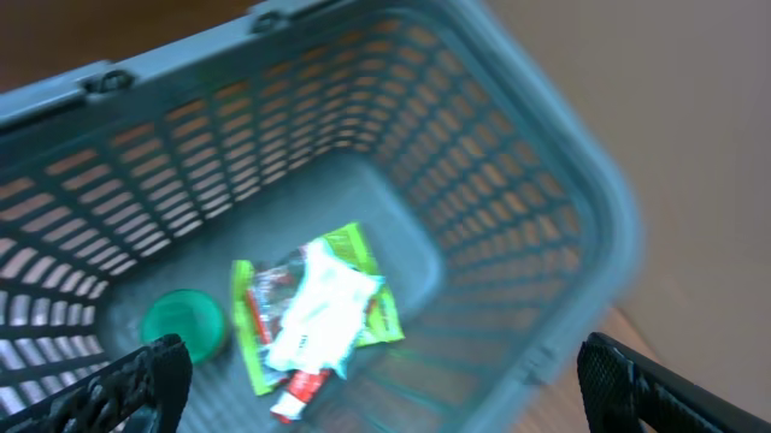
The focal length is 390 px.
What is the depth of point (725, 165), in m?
0.393
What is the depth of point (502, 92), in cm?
33.1
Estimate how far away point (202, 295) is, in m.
0.340
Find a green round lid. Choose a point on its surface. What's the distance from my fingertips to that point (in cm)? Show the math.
Where the fingertips would meet: pixel (382, 355), depth ≈ 9.5 cm
Green round lid: pixel (183, 322), depth ≈ 33.0 cm
Forward = object depth − fingertip depth = 33.0 − 9.5 = 23.5 cm
Right of the fingertips ≈ -17.1 cm
Down from the fingertips ≈ 5.6 cm
Straight-line distance = √(forward² + right² + down²) = √(23.5² + (-17.1)² + 5.6²) = 29.6 cm
